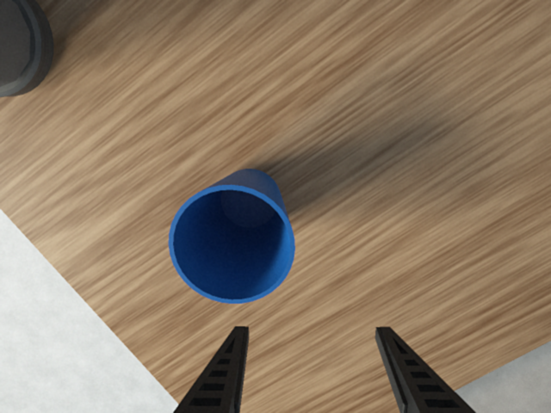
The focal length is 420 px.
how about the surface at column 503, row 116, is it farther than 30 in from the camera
no
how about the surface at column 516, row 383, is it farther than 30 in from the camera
no
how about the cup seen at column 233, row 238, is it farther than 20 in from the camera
no
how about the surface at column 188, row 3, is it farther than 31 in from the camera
no
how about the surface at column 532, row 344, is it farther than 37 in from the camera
no
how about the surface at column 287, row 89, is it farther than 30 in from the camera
no
